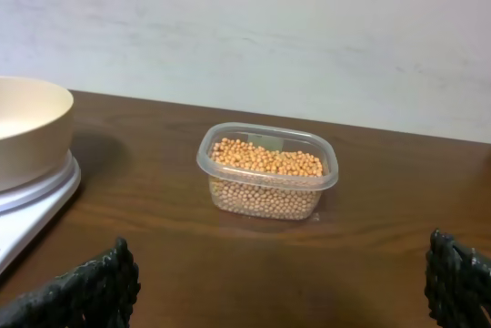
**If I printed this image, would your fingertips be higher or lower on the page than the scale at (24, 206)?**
lower

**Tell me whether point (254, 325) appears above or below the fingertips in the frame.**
below

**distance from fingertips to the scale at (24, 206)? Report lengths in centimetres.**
30.7

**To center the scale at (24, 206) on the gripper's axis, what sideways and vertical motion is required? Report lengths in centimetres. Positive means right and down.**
-24.4, 8.5

